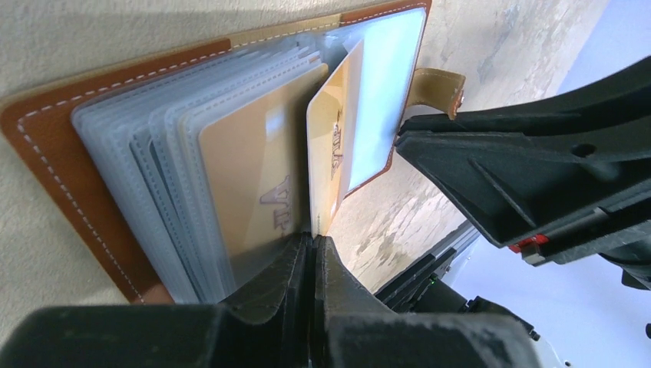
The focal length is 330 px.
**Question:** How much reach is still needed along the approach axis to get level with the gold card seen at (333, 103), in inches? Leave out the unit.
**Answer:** 0.9

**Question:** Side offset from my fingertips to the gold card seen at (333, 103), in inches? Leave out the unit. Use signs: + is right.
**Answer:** +0.4

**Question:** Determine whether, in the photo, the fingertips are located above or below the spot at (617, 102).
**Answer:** Below.

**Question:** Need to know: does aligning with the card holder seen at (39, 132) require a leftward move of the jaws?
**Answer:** Yep.

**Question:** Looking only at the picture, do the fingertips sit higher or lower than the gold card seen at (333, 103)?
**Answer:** Lower.

